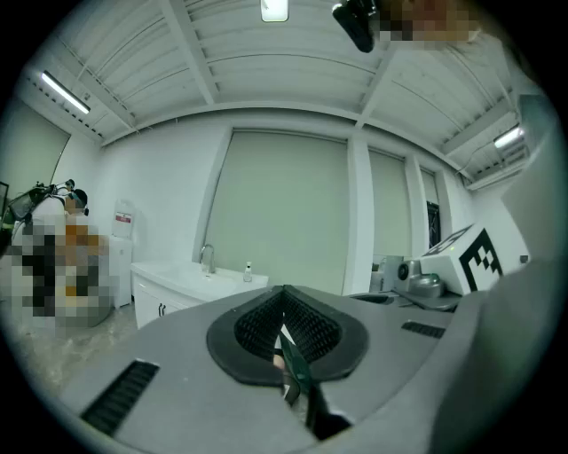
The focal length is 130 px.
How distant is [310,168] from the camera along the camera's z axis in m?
1.48

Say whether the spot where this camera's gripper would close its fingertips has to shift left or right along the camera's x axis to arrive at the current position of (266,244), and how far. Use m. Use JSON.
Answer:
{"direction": "left", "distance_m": 0.173}

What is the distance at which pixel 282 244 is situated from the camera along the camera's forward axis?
1.32 meters

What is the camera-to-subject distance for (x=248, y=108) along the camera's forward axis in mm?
1454

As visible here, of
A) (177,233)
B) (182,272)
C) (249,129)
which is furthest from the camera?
(249,129)

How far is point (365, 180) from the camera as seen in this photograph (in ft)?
4.27

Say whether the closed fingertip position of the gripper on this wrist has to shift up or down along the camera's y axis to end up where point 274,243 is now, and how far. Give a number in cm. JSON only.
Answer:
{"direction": "down", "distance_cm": 14.3}

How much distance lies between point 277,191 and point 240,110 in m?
1.30

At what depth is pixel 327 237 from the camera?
4.409 feet

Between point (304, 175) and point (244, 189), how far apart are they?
69.8 cm

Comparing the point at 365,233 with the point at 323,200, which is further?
the point at 323,200

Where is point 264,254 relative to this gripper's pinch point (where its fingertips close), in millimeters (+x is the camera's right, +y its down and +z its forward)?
(-190, 257, 1194)

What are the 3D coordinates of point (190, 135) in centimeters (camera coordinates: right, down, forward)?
(-125.8, -120.7, 139.9)

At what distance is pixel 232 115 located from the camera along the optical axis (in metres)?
1.44

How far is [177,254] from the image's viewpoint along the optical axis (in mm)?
1131

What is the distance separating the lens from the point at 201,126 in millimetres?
1421

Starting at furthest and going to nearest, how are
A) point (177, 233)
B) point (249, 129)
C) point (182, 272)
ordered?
point (249, 129) → point (177, 233) → point (182, 272)

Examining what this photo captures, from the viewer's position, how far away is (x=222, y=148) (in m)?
1.41

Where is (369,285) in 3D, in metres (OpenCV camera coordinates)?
(0.848, 0.603, 1.111)

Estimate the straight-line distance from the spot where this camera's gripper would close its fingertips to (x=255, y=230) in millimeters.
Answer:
1269

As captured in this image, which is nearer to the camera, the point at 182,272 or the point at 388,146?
the point at 182,272

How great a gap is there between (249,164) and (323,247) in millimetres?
1256

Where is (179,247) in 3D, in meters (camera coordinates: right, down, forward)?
(-1.045, 0.244, 1.145)

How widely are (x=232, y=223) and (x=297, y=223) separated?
688 millimetres

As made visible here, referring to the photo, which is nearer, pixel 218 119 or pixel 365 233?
pixel 365 233

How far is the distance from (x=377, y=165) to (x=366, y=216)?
0.92m

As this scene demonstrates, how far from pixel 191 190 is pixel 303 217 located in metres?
1.25
